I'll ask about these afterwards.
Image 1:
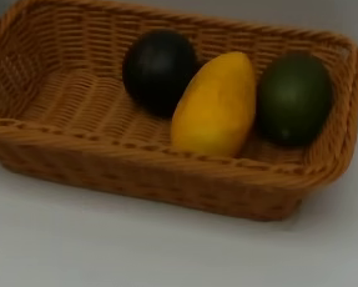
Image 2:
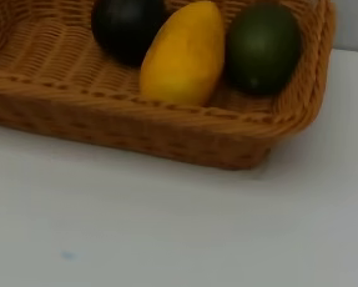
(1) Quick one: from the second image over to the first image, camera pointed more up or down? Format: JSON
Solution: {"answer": "up"}
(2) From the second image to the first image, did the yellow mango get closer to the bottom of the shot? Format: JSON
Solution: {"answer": "yes"}
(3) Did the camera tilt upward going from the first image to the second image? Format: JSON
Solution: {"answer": "no"}
